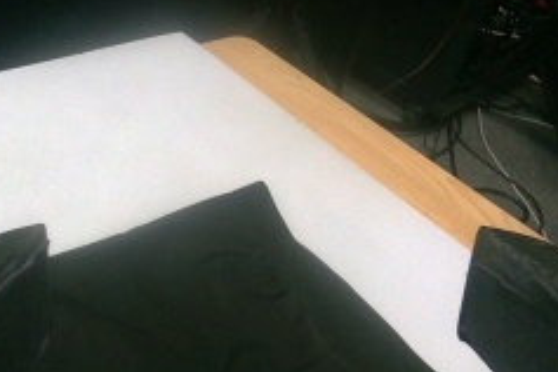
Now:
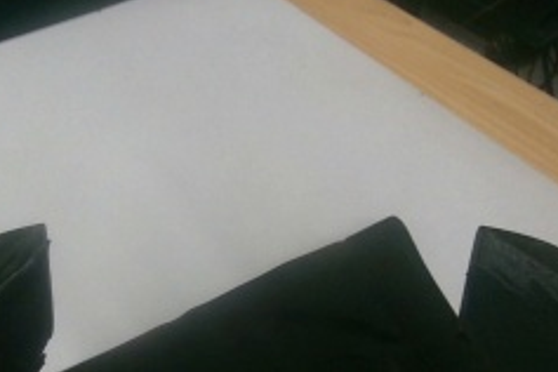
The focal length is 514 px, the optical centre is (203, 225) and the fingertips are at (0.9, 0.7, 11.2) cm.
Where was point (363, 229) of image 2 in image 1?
[238, 189]
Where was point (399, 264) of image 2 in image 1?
[260, 210]
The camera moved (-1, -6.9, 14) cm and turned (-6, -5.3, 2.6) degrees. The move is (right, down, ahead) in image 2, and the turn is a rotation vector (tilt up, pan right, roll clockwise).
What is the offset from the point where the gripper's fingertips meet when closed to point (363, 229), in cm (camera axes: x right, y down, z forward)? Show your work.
Match in image 1: (238, 189)
Lens distortion: small
Corrected for the turn = (238, 189) rotated by (6, 5.3, -2.6) degrees = (284, 131)
Parallax in y = 131 - 229 = -98 px
Pixels from centre = 131 - 225 = -94 px
Depth = (focal length × move down - pixels from centre × move ahead) / parallax = (514 × (-6.9) - (-94) × 14) / (-98) = (-3546.6 - (-1316)) / (-98) = -2230.6 / (-98) = 22.8 cm
Right of the camera = (x - centre x) × depth / focal length = (363 - 203) × 22.8 / 514 = 7.1 cm
Down from the camera = (y - centre y) × depth / focal length = (229 - 225) × 22.8 / 514 = 0.2 cm
Offset = (right, down, depth) - fingertips = (7.1, 0.2, 22.8) - (0.9, 0.7, 11.2) = (6.2, -0.5, 11.6) cm
Between the fingers? no
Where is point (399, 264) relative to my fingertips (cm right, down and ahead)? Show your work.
Match in image 1: (260, 210)
Lens distortion: small
Corrected for the turn = (260, 210) rotated by (6, 5.3, -2.6) degrees = (308, 151)
Parallax in y = 151 - 264 = -113 px
Pixels from centre = 151 - 225 = -74 px
Depth = (focal length × move down - pixels from centre × move ahead) / parallax = (514 × (-6.9) - (-74) × 14) / (-113) = (-3546.6 - (-1036)) / (-113) = -2510.6 / (-113) = 22.2 cm
Right of the camera = (x - centre x) × depth / focal length = (399 - 203) × 22.2 / 514 = 8.5 cm
Down from the camera = (y - centre y) × depth / focal length = (264 - 225) × 22.2 / 514 = 1.7 cm
Offset = (right, down, depth) - fingertips = (8.5, 1.7, 22.2) - (0.9, 0.7, 11.2) = (7.6, 1.0, 11.0) cm
Between the fingers? no
